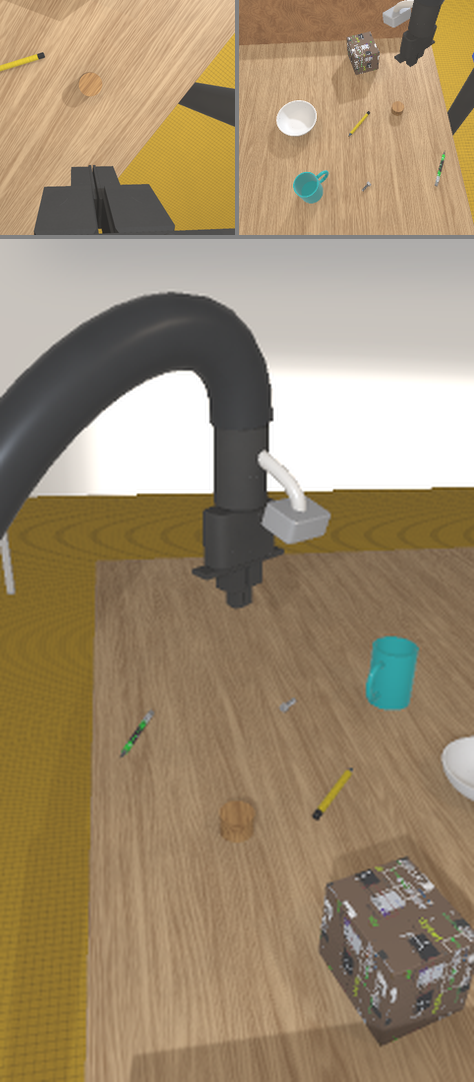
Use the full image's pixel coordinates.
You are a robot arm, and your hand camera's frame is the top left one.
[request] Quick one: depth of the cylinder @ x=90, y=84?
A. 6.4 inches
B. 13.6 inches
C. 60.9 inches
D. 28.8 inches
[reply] B
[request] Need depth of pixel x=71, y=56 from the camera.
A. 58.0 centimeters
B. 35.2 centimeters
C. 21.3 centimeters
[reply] B
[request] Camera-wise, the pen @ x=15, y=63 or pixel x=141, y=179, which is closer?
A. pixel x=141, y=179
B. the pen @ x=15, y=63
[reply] B
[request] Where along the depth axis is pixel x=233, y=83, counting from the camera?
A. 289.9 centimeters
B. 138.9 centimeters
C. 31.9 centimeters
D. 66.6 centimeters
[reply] B
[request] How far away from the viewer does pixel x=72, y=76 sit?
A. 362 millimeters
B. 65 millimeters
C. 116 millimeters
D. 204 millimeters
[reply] A
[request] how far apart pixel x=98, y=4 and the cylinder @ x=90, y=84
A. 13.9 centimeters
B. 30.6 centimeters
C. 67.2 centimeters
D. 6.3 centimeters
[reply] A
